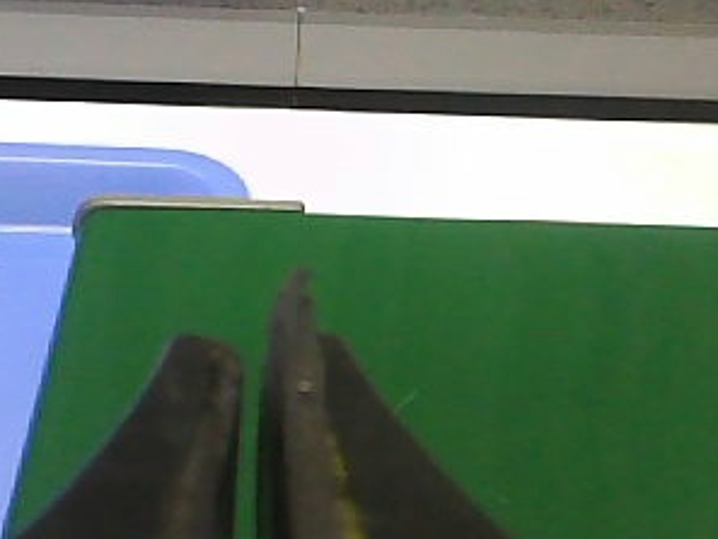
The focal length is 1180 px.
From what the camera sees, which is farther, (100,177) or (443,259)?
(100,177)

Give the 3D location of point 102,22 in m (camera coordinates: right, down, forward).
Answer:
(-0.128, -0.123, 0.577)

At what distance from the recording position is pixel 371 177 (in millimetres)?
564

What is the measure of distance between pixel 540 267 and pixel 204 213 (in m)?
0.116

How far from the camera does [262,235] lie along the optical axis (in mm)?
407

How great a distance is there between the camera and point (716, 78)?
599mm

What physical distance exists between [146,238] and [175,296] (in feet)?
0.100

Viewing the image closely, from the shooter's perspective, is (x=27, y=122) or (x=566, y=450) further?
(x=27, y=122)

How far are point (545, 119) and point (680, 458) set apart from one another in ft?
0.982

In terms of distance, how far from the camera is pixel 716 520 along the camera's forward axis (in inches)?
12.89

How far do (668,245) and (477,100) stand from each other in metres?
0.217

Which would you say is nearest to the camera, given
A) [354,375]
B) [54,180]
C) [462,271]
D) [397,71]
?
[354,375]

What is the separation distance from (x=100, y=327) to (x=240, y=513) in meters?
0.122

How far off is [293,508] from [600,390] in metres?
0.285

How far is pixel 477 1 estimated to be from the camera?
56.9 cm

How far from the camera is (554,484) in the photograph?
332 millimetres

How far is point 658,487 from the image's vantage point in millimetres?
335

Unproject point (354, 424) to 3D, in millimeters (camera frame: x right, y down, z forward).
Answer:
(0, 12, 96)

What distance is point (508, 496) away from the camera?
328 mm

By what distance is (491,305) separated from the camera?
0.387 m

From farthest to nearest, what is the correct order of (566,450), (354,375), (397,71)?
(397,71) → (566,450) → (354,375)

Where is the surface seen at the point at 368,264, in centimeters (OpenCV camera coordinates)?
(0.3, -0.2, 39.9)

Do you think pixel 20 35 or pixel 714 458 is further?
pixel 20 35
